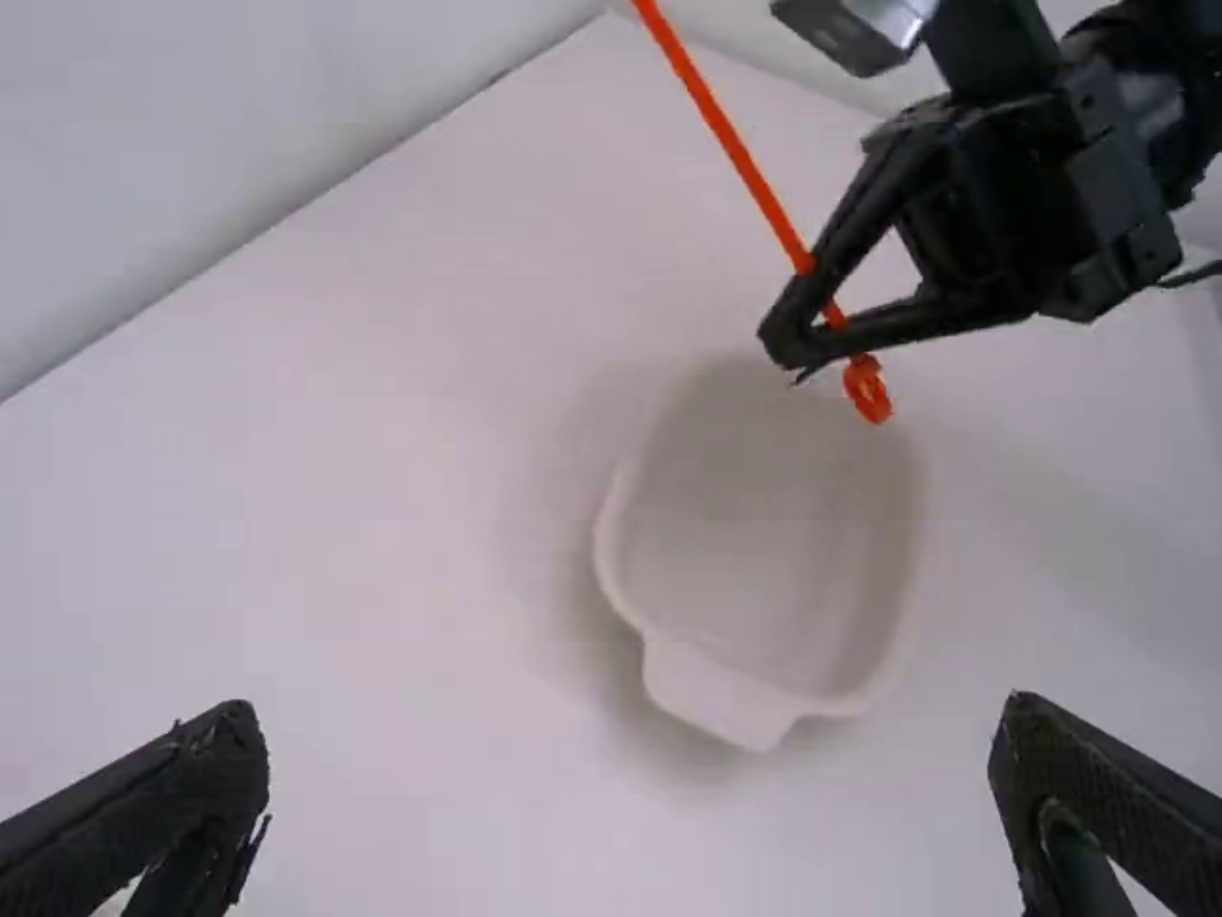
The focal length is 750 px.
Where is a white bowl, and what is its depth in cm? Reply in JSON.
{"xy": [757, 533], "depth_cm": 38.2}
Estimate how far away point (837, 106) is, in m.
0.784
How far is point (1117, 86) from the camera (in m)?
0.191
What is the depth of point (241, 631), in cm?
29.7
